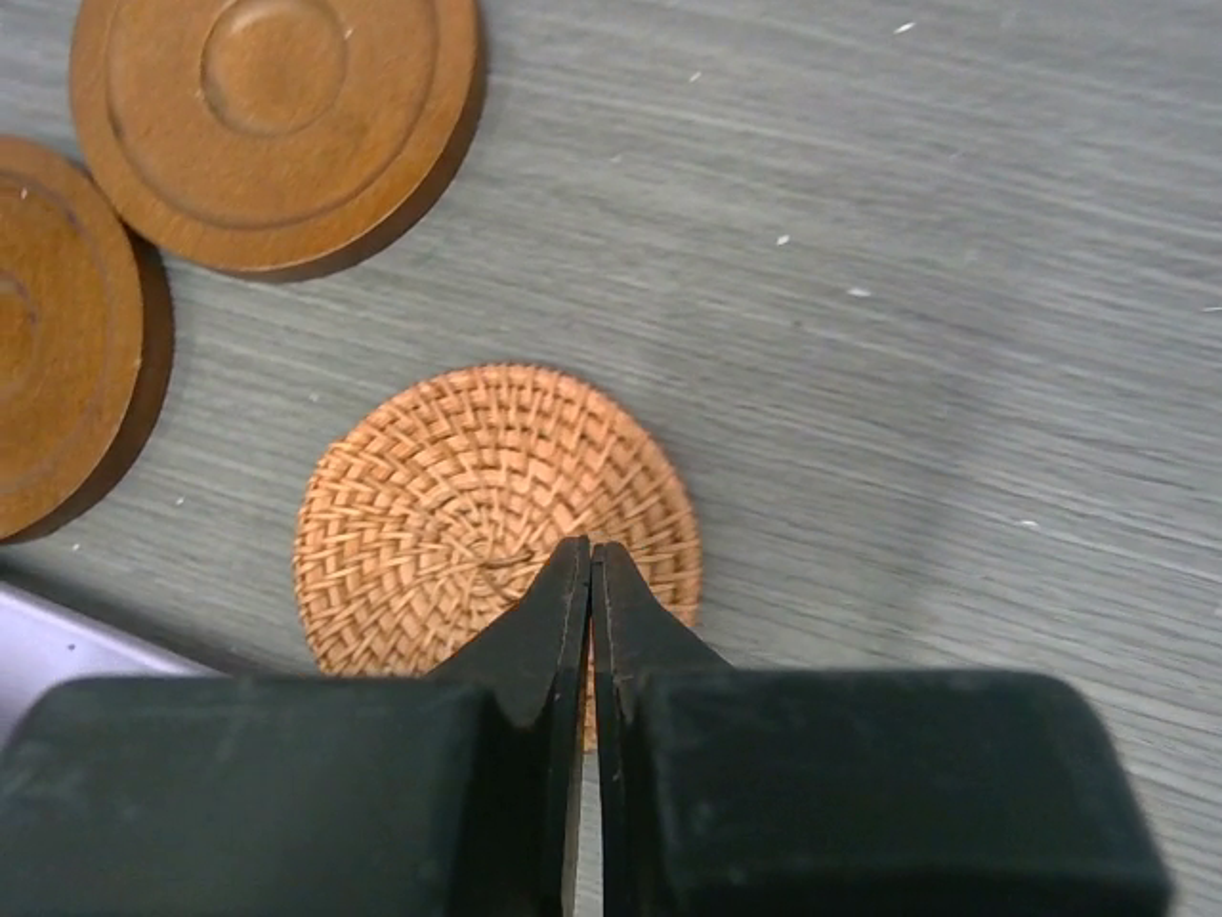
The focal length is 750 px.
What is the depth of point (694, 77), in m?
0.182
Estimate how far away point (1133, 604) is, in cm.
16.3
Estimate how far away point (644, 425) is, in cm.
17.9
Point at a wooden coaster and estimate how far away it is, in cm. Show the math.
Position in the image: (273, 138)
Edges: (81, 140), (468, 140)
Apparent size = 468 − 81 = 387 px
True size ≈ 10.2 cm
Distance from the camera = focal length × true size / apparent size = 750 × 10.2 / 387 = 19.8 cm
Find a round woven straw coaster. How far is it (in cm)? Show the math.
Position in the image: (440, 507)
Edges: (296, 547), (677, 479)
Apparent size = √((677 − 296)² + (547 − 479)²) = 387 px
True size ≈ 9.4 cm
Distance from the camera = focal length × true size / apparent size = 750 × 9.4 / 387 = 18.2 cm
